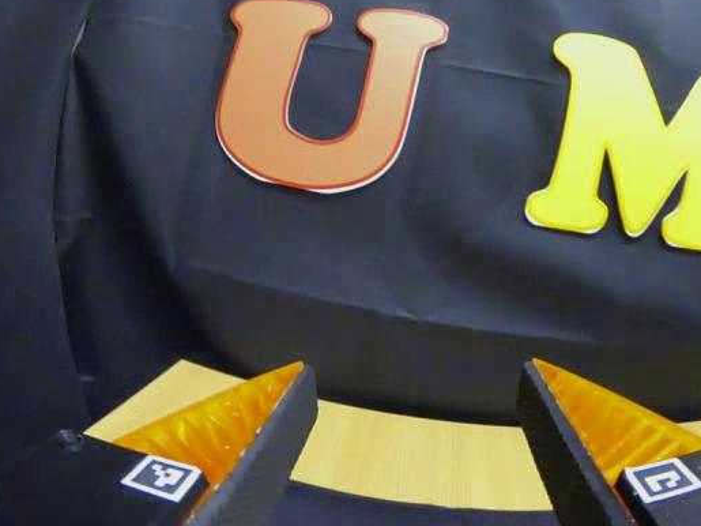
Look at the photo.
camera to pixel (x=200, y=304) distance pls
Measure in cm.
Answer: From where the picture was taken, pixel (x=200, y=304) is about 61.5 cm away.
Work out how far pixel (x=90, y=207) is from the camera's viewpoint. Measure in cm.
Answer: Measured from the camera, pixel (x=90, y=207) is 63.4 cm away.
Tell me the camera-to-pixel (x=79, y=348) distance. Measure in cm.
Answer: Pixel (x=79, y=348) is at a depth of 68.4 cm.
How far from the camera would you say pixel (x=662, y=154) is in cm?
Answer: Pixel (x=662, y=154) is at a depth of 44.1 cm.
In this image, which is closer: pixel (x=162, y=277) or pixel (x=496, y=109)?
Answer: Of pixel (x=162, y=277) and pixel (x=496, y=109), the shallower in depth is pixel (x=496, y=109).
